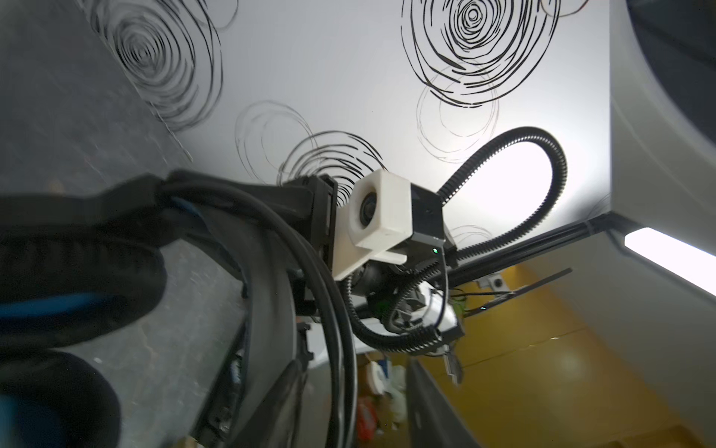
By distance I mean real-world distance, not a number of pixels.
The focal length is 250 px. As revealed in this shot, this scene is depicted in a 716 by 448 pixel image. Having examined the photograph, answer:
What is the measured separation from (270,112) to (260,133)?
0.166 feet

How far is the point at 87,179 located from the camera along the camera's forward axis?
13.93 inches

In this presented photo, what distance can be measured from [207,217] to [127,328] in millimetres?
334

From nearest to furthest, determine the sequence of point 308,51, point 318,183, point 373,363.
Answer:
point 318,183 < point 308,51 < point 373,363

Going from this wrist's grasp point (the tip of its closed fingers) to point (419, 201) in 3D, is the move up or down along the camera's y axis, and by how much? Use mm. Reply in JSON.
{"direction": "up", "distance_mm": 63}

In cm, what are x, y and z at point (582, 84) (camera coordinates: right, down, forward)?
(51.7, -30.4, 56.7)

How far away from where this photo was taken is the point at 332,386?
91mm

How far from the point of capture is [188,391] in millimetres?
375

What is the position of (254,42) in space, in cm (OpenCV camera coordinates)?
(-20.9, -36.1, 51.8)

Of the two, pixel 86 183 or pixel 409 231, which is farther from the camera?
pixel 86 183

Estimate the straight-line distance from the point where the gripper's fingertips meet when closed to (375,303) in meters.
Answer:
0.183

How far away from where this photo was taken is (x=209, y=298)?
47.3 centimetres

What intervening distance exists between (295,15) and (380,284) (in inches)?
21.03

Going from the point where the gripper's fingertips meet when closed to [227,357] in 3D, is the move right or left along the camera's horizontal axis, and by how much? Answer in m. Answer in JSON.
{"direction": "left", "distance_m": 0.236}

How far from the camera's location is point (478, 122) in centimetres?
59.4

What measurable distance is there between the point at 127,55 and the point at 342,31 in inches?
17.83

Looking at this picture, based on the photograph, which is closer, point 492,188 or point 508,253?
point 492,188

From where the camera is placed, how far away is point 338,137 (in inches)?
23.58

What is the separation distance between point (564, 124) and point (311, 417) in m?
0.791

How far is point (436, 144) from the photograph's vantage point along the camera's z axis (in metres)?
0.612

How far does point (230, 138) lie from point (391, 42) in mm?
415

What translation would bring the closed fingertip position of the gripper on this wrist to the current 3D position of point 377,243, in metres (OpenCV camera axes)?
(0.012, -0.043, 0.031)

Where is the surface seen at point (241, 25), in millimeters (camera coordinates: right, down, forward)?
(-231, -384, 506)

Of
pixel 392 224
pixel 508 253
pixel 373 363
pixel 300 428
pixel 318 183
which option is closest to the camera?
pixel 300 428

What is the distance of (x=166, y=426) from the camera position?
33.3 centimetres

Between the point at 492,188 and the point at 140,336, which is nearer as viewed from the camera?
the point at 140,336

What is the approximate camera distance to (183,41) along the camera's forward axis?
0.516 m
